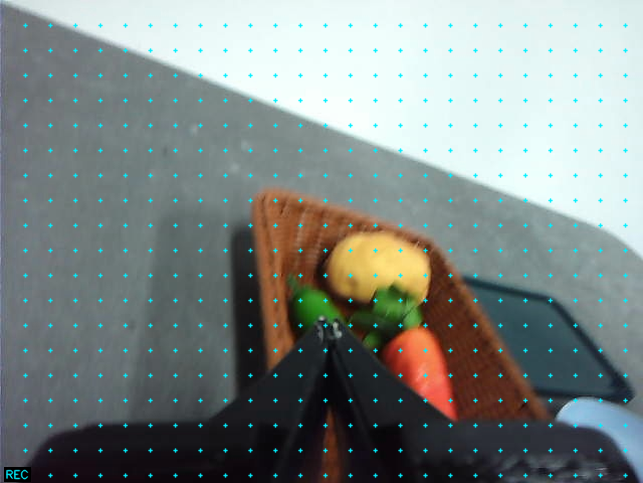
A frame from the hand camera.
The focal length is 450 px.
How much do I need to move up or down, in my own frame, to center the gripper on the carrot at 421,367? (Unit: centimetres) down by 11.9 cm
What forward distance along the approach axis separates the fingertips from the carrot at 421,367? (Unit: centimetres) 14.9 cm
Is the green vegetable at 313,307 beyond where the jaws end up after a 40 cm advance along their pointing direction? no
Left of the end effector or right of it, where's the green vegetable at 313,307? left
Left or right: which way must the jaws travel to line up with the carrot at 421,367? right
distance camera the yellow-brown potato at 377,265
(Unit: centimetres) 36.3 cm
